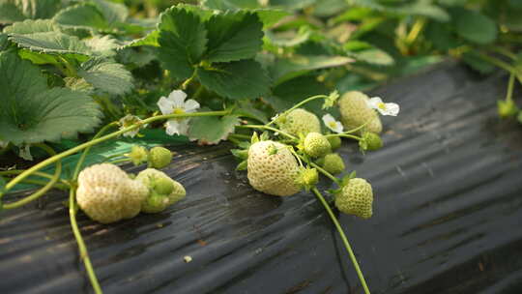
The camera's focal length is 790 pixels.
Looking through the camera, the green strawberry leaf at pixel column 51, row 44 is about 46 centimeters away.
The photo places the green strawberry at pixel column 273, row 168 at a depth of 45 centimeters.
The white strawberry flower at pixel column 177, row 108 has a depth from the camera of 48 centimeters.
